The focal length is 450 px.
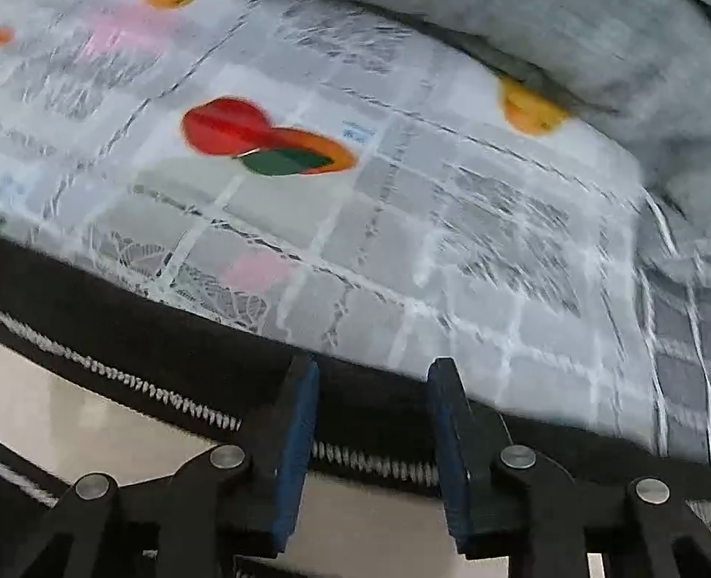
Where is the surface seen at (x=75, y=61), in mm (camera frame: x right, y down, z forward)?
(-165, -128, 201)

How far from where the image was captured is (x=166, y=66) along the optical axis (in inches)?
8.39

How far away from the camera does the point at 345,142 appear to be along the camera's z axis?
8.35 inches

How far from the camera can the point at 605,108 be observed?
0.752ft

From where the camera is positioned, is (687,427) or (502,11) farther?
(502,11)

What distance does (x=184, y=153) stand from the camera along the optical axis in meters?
0.186

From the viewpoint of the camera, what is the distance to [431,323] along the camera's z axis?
170mm

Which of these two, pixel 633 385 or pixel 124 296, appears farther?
pixel 633 385

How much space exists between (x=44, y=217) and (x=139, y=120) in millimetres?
69

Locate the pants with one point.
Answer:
(86, 308)

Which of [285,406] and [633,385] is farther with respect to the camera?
[633,385]

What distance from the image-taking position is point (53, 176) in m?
0.162

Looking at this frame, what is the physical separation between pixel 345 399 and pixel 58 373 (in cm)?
8.4

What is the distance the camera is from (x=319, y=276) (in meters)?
0.171

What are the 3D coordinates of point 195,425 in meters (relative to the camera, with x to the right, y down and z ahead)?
(-0.044, 0.038, 0.115)

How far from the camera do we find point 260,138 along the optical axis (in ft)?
0.659

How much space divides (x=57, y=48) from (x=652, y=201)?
382mm
